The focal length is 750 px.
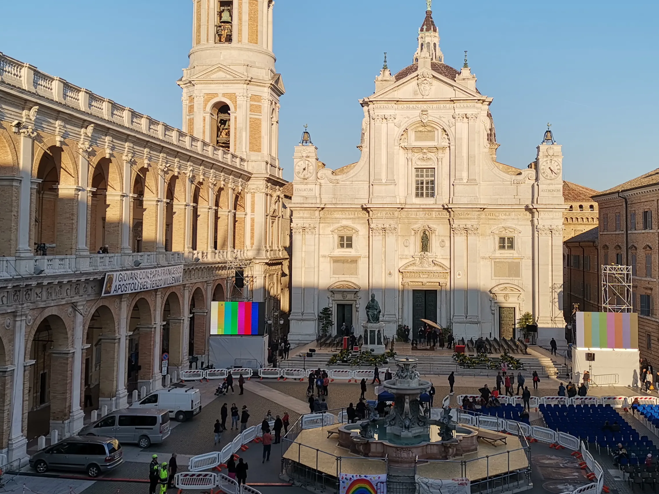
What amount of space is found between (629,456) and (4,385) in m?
21.4

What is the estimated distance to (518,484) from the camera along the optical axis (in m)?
24.1

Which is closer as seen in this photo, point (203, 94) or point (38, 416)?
point (38, 416)

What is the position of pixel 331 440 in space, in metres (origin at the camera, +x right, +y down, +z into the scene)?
(0.08, 7.00, 27.90)

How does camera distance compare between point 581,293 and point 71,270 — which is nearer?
point 71,270

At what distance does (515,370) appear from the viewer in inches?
1767

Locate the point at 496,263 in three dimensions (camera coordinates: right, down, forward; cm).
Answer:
(1229, 118, 5513)

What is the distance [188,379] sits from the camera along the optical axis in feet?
140

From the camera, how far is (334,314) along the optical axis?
56698 mm

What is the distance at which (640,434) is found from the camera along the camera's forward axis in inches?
1229

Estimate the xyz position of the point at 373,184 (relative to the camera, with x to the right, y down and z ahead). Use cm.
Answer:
(329, -469, 5607)

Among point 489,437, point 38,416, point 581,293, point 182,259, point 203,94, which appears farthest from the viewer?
point 581,293

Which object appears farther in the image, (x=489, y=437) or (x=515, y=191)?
(x=515, y=191)

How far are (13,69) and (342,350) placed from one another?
2827cm

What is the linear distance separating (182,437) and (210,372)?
1229 centimetres

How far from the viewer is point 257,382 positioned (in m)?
42.5

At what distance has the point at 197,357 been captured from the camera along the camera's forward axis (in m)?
45.6

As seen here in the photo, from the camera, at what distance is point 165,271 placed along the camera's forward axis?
37601mm

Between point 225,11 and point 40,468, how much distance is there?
3804 cm

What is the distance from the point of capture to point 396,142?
55749 mm

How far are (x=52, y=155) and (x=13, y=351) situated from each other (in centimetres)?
861

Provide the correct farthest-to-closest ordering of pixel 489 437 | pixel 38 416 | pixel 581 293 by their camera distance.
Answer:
1. pixel 581 293
2. pixel 38 416
3. pixel 489 437

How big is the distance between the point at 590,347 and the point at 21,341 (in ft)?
92.9
